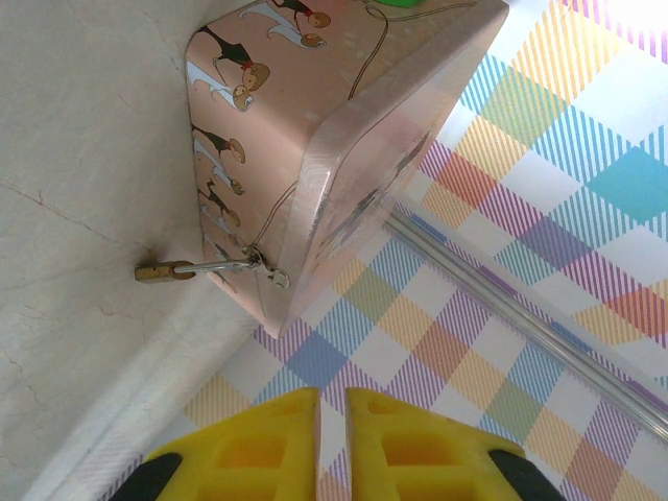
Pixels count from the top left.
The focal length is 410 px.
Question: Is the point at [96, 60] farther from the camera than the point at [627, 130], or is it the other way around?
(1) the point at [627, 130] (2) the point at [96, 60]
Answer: 1

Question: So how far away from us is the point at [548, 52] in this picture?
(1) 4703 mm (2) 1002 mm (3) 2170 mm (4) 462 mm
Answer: 4

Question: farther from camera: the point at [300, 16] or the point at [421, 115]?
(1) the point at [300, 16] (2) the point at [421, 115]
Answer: 2

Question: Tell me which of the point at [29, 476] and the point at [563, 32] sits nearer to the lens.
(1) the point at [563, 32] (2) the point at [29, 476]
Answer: 2

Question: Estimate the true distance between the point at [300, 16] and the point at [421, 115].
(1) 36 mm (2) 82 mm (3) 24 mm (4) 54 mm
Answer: 2

